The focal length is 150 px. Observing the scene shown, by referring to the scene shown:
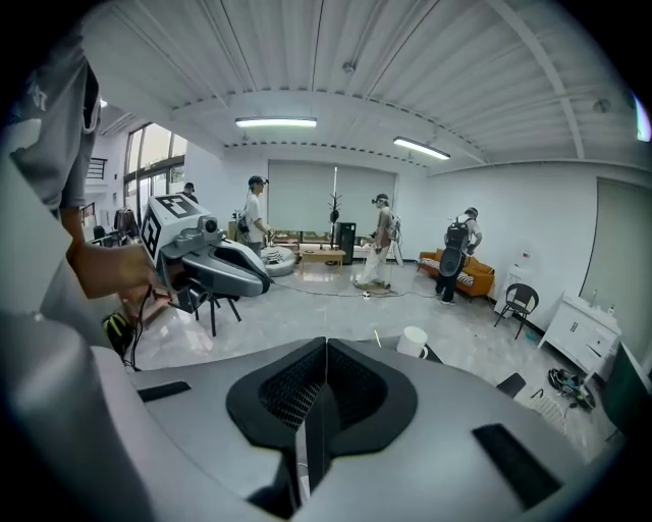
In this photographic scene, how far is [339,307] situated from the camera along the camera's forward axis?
6.614ft

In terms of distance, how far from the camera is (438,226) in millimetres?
3577

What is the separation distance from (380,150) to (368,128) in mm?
1068

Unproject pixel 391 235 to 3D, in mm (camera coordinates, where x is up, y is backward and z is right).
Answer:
(415, -2142, 924)

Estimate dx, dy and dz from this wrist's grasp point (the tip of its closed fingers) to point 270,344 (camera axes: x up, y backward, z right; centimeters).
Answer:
(-71.1, -121.0, -54.1)

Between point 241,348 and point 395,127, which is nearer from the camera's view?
point 241,348

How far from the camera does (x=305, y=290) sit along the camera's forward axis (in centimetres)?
239.1

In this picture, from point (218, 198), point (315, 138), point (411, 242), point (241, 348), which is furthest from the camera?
point (411, 242)

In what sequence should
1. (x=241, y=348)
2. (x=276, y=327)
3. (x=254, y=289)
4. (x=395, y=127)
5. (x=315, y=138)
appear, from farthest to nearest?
(x=315, y=138) → (x=395, y=127) → (x=276, y=327) → (x=241, y=348) → (x=254, y=289)

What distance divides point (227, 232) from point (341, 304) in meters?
3.336

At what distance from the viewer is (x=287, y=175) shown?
3517 mm

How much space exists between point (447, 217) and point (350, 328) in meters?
3.737

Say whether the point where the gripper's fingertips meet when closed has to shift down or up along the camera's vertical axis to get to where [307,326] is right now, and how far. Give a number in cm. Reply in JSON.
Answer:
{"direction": "down", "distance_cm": 63.9}

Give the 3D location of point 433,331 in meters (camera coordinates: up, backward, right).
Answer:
(-0.829, -1.571, 1.273)

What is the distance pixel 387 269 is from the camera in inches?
142.23

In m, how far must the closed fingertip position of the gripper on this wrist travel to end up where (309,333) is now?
1.571

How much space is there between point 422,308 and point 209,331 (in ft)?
9.037

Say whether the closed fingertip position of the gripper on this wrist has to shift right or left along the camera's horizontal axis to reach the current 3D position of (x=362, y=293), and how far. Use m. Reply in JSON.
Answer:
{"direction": "right", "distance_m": 0.549}

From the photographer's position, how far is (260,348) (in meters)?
1.251

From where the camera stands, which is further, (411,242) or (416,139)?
(411,242)

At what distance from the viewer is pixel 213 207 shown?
3267 mm

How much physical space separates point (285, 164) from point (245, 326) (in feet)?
12.214

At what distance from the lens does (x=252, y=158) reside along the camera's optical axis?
10.263ft

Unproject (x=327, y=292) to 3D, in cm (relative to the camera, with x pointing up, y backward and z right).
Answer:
(-44.8, -238.1, -1.3)

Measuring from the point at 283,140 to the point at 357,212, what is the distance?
2521 mm

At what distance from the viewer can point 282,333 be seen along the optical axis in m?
1.470

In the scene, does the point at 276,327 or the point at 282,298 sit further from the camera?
the point at 282,298
